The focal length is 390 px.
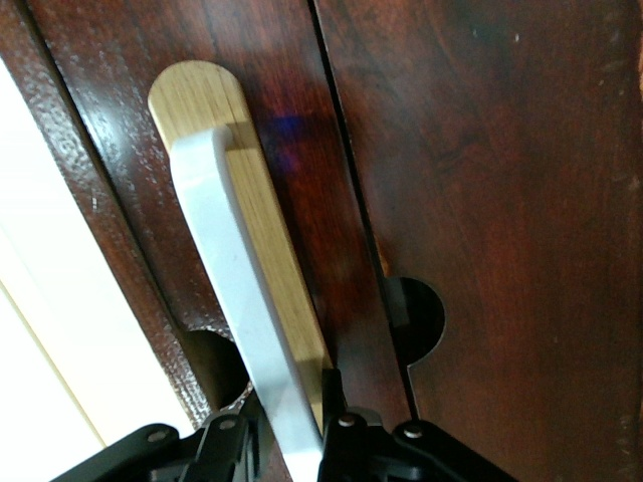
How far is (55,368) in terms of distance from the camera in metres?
0.158

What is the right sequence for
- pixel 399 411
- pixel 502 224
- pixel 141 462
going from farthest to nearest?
1. pixel 399 411
2. pixel 502 224
3. pixel 141 462

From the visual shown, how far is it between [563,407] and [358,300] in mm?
110

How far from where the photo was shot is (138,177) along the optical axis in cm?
13.4

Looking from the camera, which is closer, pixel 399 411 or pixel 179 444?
pixel 179 444

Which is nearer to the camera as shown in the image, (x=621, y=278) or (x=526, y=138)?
(x=526, y=138)

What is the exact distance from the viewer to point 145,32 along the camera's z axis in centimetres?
11.9

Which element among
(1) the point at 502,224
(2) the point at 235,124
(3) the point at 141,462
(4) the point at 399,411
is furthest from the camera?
(4) the point at 399,411

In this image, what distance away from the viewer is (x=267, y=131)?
0.426 ft

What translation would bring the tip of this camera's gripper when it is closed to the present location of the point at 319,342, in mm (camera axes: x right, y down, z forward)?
(10, -16, -15)

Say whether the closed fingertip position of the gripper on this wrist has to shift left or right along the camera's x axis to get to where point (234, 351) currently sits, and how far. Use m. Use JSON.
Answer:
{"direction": "left", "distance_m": 0.026}

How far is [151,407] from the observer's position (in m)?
0.167

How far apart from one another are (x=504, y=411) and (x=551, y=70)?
0.460 ft

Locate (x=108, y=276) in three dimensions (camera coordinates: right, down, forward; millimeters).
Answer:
(-81, 11, 145)

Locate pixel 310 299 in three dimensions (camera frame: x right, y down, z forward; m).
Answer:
(-0.005, 0.020, 0.149)

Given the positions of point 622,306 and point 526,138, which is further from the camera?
point 622,306

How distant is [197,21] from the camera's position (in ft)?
0.388

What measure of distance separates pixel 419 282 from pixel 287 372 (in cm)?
6.1

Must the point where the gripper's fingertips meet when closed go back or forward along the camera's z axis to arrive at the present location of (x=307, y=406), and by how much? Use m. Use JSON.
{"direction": "back", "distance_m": 0.033}

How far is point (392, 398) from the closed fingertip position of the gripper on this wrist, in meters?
0.044

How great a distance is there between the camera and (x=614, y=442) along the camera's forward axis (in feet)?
0.602

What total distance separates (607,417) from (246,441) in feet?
0.553

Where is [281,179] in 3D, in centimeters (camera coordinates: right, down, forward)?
(-1.5, -2.3, 13.5)

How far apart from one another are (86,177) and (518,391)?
192 millimetres

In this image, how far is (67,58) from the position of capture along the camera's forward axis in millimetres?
120

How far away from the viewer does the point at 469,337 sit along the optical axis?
0.526ft

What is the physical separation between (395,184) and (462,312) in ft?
0.198
